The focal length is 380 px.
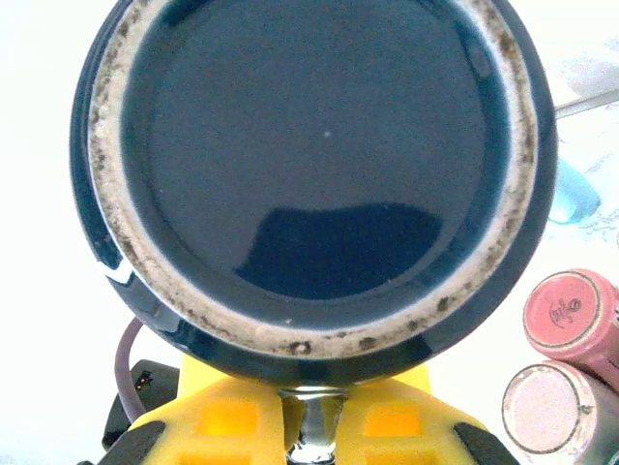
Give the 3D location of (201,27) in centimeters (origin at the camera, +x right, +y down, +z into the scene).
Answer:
(-1.8, -3.4, 6.2)

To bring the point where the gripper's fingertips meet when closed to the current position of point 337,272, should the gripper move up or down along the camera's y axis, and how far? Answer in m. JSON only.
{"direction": "up", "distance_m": 0.030}

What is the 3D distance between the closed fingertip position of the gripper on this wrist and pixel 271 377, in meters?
0.036

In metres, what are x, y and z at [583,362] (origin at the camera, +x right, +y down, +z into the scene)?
(0.226, 0.104, 0.310)

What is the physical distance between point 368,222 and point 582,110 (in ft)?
2.414

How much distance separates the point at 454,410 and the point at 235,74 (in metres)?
0.069

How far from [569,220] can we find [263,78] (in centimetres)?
57.3

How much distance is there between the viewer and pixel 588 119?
59.2 centimetres

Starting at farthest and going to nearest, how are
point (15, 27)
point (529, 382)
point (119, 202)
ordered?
point (15, 27) → point (529, 382) → point (119, 202)

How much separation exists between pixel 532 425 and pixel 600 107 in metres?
0.522

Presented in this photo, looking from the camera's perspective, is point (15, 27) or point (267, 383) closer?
point (267, 383)

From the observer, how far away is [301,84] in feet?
0.204

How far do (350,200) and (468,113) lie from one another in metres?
0.024

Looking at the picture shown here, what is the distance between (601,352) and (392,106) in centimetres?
34.4

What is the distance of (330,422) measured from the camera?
6.3cm

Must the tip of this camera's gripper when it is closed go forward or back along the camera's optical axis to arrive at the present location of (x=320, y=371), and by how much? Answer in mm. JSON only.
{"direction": "back", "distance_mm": 34}

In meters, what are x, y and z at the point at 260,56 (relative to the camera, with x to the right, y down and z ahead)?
(-0.008, -0.029, 0.062)

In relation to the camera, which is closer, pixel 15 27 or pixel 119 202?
pixel 119 202

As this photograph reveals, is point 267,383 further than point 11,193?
No

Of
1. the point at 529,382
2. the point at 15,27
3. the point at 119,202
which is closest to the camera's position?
the point at 119,202

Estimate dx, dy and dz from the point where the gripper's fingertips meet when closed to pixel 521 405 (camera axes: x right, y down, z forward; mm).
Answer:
(184, 111, 234)

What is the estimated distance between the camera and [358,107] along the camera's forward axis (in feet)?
0.203

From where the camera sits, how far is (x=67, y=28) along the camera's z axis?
600 mm

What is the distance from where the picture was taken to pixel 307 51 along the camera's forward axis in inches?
2.44

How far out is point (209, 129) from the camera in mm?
62

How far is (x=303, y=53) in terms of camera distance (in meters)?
0.062

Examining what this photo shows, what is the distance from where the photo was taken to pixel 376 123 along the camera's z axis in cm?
6.2
